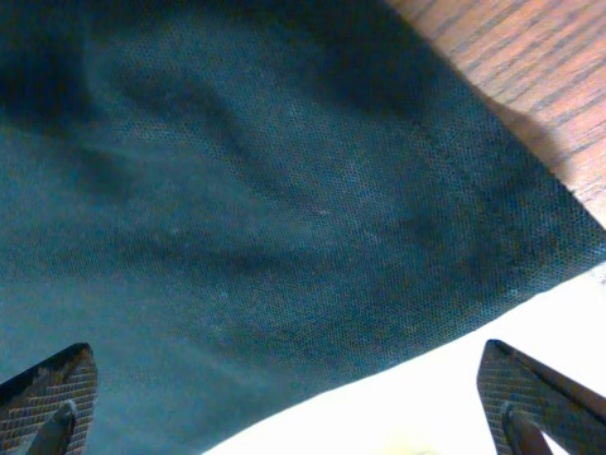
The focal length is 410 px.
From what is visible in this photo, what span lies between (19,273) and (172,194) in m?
0.06

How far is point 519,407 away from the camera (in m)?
0.08

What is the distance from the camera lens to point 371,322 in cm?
13.8

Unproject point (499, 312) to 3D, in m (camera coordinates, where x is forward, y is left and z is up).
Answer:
(0.133, -0.062, -0.027)

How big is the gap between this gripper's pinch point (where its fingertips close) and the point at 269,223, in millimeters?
45

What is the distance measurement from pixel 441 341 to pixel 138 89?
122mm

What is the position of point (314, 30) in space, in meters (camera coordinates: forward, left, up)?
(0.094, -0.003, 0.045)

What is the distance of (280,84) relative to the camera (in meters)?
0.10

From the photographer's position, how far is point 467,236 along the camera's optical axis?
0.12 m

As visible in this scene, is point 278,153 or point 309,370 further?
point 309,370

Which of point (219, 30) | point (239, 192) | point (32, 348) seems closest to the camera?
point (219, 30)

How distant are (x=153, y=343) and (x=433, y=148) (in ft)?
0.38

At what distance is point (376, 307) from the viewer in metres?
0.14

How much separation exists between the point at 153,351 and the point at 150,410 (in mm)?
37

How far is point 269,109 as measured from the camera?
0.339ft

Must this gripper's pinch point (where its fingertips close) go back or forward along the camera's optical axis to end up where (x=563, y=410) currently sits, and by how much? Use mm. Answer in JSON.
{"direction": "back", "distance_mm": 24}

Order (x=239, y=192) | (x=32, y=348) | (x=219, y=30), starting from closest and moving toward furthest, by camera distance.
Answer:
(x=219, y=30)
(x=239, y=192)
(x=32, y=348)

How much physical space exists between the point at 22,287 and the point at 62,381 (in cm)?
7.2

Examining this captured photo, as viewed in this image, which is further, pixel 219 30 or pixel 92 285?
pixel 92 285

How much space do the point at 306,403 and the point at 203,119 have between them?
0.12 m

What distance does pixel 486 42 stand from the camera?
3.77 inches

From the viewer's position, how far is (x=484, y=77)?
100 mm

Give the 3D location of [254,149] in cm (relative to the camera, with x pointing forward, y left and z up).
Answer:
(10.8, 1.3, 2.1)

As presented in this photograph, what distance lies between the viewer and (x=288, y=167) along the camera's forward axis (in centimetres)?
11.2

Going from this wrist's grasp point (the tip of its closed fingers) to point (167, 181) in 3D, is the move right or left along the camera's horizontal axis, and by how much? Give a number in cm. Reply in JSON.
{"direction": "left", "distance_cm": 3.4}

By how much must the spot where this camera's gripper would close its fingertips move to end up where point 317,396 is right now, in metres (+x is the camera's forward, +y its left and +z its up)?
(0.067, -0.010, -0.032)

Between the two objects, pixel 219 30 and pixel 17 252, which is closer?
pixel 219 30
